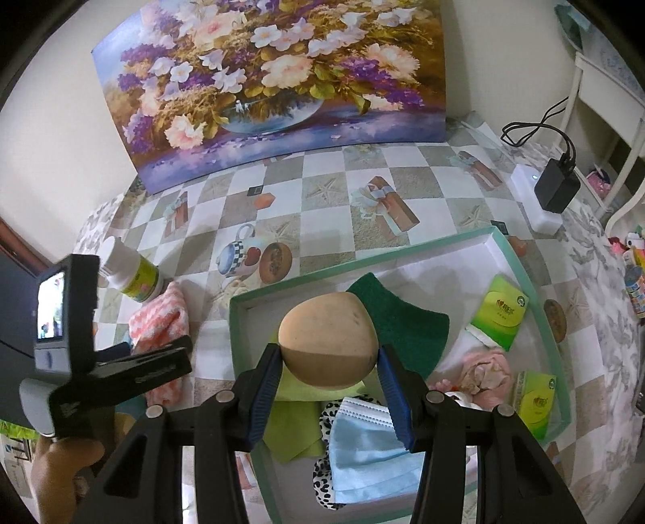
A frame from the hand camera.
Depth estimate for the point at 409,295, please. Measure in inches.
9.0 in
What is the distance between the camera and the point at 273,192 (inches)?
12.8 in
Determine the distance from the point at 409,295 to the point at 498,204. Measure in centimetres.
19.4 cm
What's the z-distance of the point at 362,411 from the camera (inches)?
6.0 in
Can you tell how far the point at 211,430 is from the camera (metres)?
0.057 m
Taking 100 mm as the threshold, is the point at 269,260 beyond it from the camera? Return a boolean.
true
